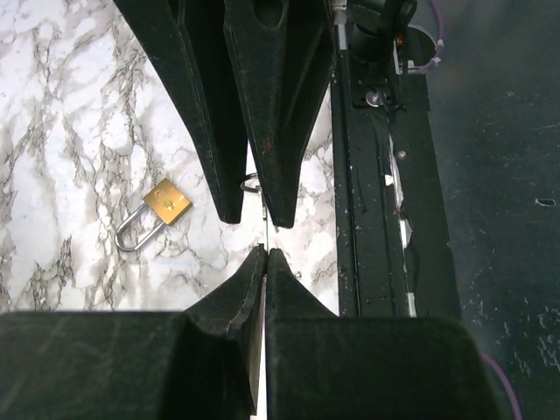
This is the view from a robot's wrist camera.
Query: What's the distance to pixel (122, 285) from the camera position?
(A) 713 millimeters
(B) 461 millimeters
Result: B
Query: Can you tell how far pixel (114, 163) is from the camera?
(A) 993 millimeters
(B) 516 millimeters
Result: B
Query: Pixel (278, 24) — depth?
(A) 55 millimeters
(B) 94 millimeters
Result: B
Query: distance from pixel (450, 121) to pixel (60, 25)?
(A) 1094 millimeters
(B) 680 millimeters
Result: B
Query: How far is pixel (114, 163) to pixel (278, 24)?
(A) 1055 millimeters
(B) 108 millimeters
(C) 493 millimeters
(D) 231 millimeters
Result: C
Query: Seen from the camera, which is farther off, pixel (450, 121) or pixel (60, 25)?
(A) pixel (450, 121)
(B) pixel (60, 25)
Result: B
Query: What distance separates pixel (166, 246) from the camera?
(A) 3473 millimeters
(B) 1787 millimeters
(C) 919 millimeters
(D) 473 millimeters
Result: D
